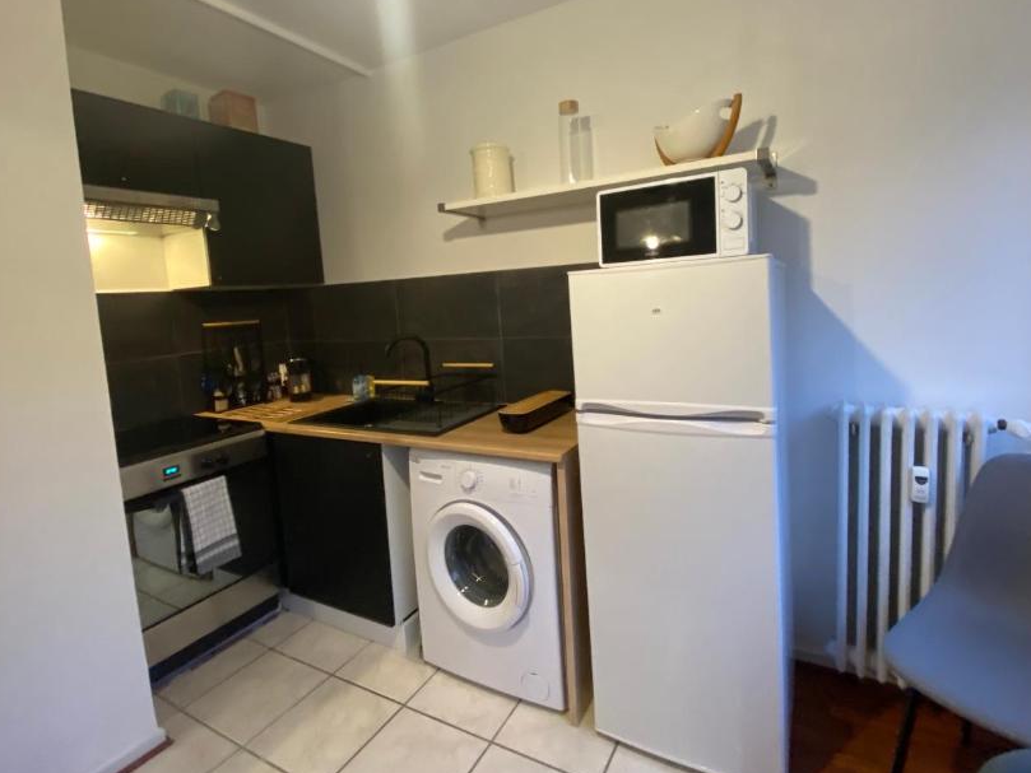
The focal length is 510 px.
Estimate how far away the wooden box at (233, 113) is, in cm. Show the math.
Edges: (207, 110), (258, 111)
Real size: about 25.1 cm
Size in pixels = sqrt((258 - 207)^2 + (111 - 110)^2) = 51 px
Depth = focal length * real size / size in pixels = 510 * 25.1 / 51 = 251.0 cm
